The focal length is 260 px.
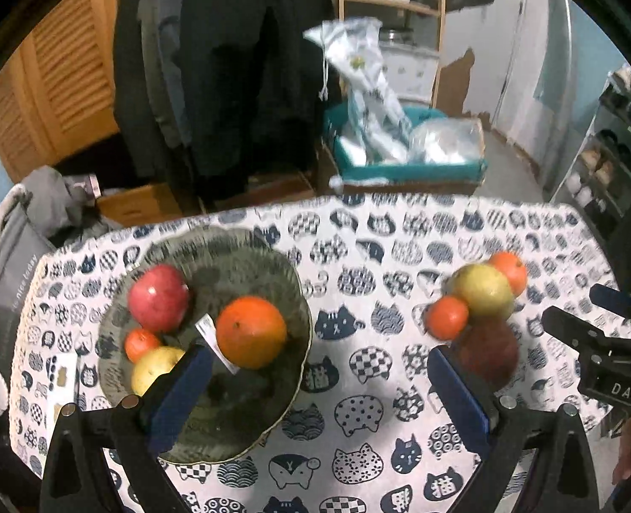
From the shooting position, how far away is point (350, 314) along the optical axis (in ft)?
0.801

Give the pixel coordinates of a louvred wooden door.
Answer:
[54, 83]

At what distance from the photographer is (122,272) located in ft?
0.980

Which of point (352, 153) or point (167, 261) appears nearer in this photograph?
point (167, 261)

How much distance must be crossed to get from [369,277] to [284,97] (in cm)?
44.6

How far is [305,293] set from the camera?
0.880ft

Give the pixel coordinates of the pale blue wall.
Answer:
(578,47)

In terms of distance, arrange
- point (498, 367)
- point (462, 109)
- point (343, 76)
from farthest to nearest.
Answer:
1. point (462, 109)
2. point (343, 76)
3. point (498, 367)

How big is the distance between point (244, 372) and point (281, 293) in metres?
0.089

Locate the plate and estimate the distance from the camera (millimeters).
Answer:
(244, 257), 306 millimeters

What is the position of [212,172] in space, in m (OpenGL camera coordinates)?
(-0.218, 0.180, -0.499)

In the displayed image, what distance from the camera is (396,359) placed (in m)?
0.221

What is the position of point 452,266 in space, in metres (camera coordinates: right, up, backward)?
(0.178, -0.012, -0.303)

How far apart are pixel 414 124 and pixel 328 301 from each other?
0.624 m

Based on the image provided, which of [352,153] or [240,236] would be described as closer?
[240,236]

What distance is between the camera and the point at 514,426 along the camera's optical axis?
0.048 meters

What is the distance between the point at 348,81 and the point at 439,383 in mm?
505

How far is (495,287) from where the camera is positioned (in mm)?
215

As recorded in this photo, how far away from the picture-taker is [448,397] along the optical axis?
8.0 centimetres

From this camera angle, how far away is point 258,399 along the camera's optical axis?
0.215 m
